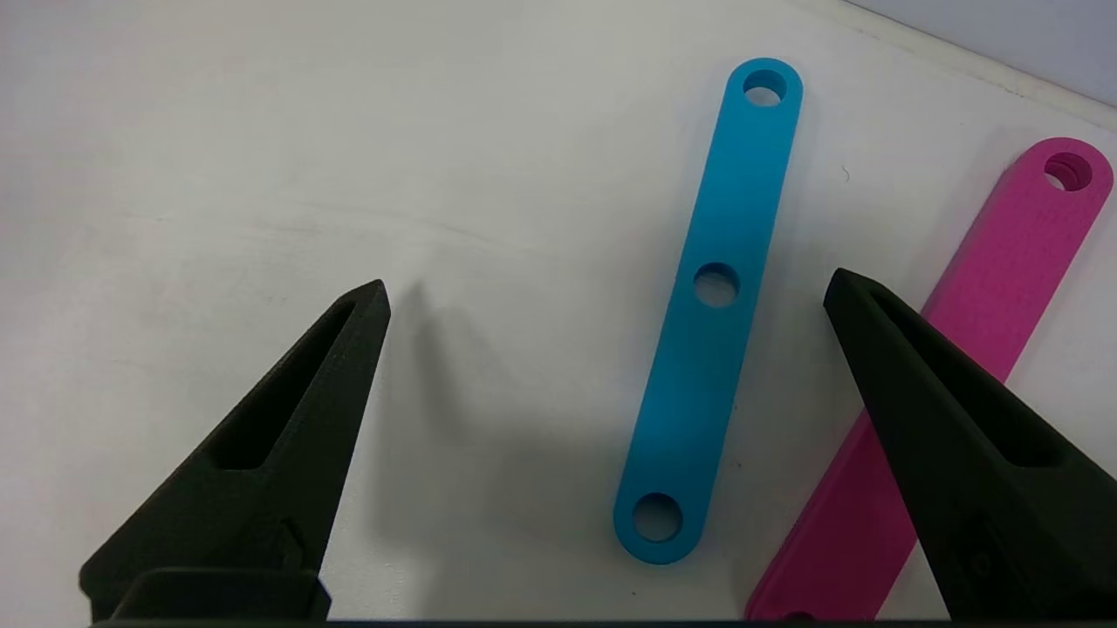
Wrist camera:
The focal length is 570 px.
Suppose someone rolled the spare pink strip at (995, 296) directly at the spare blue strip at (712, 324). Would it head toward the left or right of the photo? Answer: Left
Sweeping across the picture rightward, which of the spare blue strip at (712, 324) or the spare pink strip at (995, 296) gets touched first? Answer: The spare blue strip
